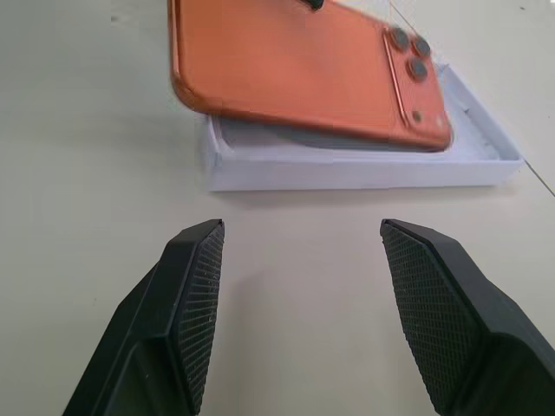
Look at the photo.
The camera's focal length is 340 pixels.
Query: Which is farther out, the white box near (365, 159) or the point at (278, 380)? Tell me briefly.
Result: The white box near (365, 159) sits farther back.
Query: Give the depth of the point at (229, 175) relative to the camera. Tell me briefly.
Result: Depth: 5.5 inches.
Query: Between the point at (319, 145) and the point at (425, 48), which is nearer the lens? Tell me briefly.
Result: The point at (319, 145).
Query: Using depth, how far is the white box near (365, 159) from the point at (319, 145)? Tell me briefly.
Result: My estimate is 0.9 inches.
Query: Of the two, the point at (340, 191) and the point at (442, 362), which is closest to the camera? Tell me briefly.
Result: The point at (442, 362) is closer to the camera.
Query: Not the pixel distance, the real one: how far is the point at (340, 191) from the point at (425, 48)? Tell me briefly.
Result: That's roughly 4.9 inches.
